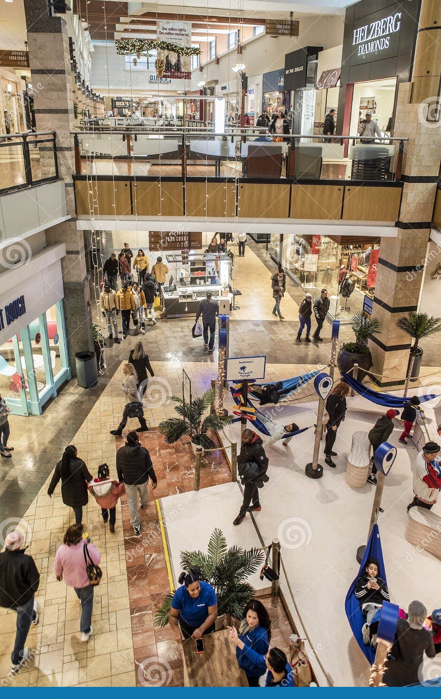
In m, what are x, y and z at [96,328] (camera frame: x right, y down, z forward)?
(-2.73, -0.47, 11.21)

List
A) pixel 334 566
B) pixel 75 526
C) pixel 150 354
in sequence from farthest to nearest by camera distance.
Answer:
pixel 150 354, pixel 334 566, pixel 75 526

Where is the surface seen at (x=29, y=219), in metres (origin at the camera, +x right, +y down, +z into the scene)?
(-2.95, -2.00, 7.82)

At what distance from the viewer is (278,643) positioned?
4800 millimetres

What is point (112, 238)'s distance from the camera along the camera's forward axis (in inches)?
899

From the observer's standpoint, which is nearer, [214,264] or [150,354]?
[150,354]

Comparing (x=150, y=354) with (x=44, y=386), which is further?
(x=150, y=354)

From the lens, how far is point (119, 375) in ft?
34.6

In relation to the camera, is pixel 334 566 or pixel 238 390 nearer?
pixel 334 566

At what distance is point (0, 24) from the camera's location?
1295cm

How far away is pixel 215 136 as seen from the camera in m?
9.62

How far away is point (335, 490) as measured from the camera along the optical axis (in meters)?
6.97

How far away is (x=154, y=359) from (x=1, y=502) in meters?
4.95

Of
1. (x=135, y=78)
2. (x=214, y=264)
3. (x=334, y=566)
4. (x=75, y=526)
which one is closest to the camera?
(x=75, y=526)

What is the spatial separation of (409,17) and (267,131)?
3612 millimetres

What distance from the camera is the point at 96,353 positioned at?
10.9 metres

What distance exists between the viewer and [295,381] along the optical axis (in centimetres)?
873

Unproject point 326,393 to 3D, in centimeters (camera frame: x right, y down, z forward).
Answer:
(142, 58, 680)

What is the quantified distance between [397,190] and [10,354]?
25.7 feet

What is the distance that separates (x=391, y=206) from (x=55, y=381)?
24.4 feet

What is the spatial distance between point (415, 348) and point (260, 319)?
470 centimetres

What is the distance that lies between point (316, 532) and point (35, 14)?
31.1 ft

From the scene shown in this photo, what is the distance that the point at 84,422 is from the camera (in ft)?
28.8
